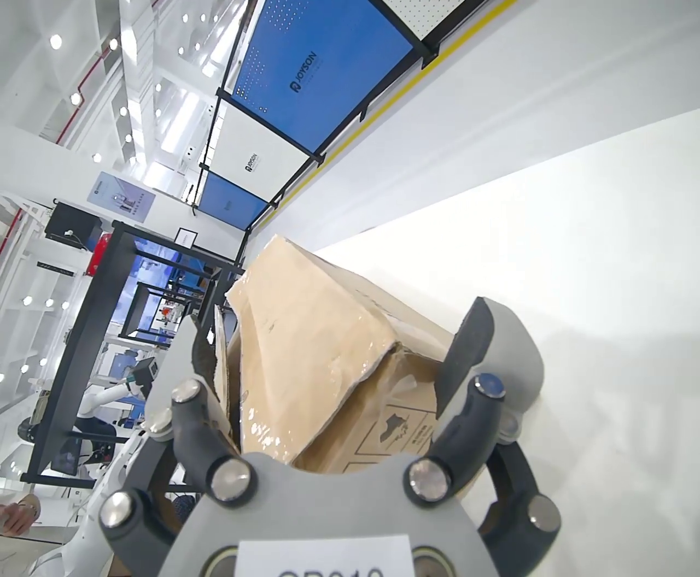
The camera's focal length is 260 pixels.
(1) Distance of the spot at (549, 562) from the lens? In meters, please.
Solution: Depth: 0.159 m.
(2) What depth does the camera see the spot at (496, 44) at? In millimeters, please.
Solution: Estimated at 1245 mm.
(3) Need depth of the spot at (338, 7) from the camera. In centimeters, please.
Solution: 162.2 cm, roughly.
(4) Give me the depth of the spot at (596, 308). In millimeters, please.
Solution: Roughly 181 mm.
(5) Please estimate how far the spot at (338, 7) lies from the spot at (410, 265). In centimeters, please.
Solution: Approximately 224.7 cm.
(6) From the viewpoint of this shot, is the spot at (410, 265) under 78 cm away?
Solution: Yep.
